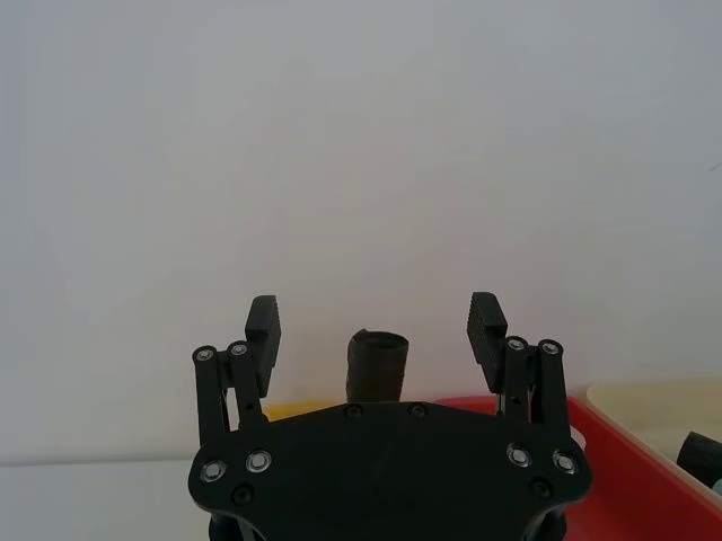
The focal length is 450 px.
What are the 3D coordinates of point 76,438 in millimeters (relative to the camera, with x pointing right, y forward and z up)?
(-301, 466, -177)

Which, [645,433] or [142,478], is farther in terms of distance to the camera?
[645,433]

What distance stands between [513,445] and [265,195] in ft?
1.167

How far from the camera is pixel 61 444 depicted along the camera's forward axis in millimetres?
465

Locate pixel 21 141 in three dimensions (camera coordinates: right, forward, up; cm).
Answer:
(-30.1, 39.2, 11.7)

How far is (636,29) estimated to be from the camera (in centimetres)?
45.9

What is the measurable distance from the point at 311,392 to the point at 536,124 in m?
0.367

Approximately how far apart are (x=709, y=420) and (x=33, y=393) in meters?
0.826

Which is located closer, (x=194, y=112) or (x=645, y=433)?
(x=194, y=112)

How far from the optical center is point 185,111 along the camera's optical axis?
403 millimetres

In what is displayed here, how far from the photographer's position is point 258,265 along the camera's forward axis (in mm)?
440

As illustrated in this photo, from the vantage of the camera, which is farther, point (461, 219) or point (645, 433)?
point (645, 433)

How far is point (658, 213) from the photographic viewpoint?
0.517m

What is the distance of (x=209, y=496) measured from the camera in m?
0.103

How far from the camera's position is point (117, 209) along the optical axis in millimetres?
411

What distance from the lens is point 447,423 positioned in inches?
4.72

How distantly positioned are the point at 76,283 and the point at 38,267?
0.114 ft

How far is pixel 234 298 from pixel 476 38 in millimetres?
349

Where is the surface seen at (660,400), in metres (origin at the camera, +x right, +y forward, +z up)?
(0.398, 0.581, -0.170)

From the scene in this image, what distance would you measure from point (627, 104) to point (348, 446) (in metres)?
0.518

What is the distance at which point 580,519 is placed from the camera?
0.439 m
